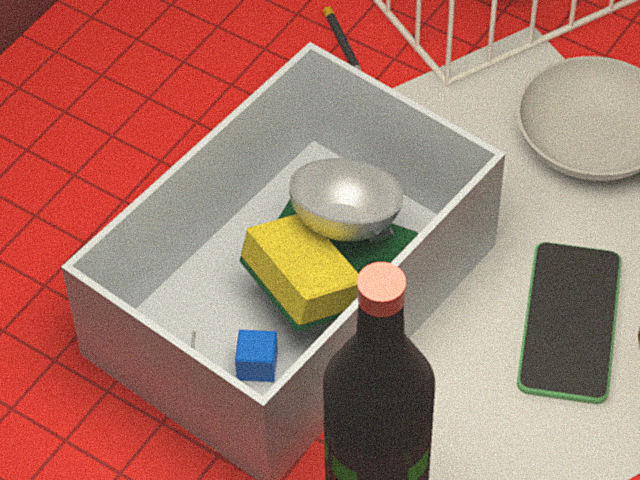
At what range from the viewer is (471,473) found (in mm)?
1319

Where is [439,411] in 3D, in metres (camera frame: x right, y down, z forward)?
(0.095, 0.136, 1.354)

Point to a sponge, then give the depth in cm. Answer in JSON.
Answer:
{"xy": [299, 271], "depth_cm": 133.6}

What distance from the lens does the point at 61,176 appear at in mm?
1508

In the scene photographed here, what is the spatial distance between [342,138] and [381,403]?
0.423 metres

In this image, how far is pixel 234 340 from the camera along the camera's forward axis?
139.5 cm

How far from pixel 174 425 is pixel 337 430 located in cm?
23.6

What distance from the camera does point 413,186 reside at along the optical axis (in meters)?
1.467

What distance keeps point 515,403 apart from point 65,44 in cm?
56.3

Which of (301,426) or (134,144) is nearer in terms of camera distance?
(301,426)

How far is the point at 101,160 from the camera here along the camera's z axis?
1.519 m

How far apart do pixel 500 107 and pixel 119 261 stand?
1.319 ft

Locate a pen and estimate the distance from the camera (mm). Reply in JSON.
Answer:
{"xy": [341, 38], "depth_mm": 1595}

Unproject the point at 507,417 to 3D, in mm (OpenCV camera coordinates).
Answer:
(148, 140, 1349)

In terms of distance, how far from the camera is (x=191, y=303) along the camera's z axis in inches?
55.82

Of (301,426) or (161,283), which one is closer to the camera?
(301,426)

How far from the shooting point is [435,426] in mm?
1345

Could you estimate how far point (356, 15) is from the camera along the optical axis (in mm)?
1625
